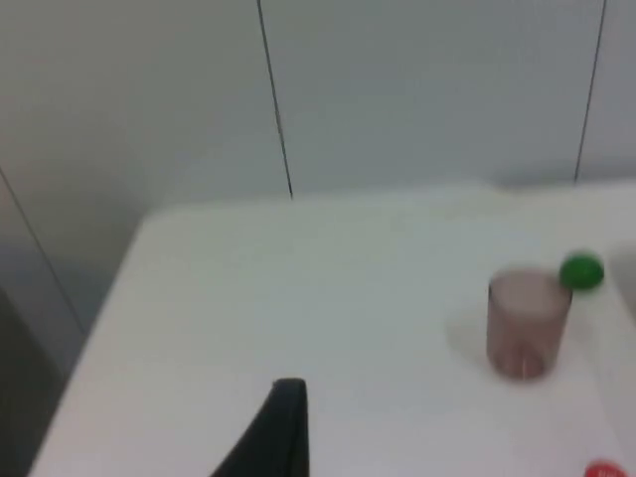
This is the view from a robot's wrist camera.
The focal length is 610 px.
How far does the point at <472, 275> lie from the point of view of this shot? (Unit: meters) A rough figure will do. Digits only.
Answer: 0.71
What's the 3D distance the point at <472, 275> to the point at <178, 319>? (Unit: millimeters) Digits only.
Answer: 344
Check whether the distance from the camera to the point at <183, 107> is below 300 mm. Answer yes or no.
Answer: no
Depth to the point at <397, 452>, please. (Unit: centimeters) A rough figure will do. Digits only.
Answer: 53
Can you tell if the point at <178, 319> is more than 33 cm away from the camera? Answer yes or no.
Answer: yes
